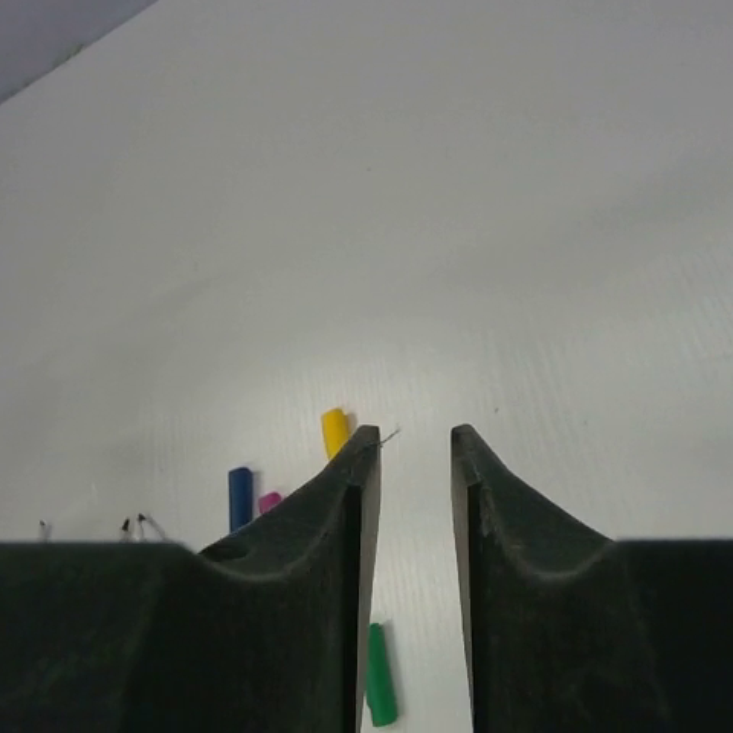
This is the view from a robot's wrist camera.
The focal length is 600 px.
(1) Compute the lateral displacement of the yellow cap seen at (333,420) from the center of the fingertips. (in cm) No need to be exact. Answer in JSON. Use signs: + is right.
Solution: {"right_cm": -4}
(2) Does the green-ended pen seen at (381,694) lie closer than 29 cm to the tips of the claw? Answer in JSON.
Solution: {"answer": true}
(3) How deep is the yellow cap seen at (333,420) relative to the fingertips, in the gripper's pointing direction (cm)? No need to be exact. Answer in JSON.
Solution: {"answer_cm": 9}
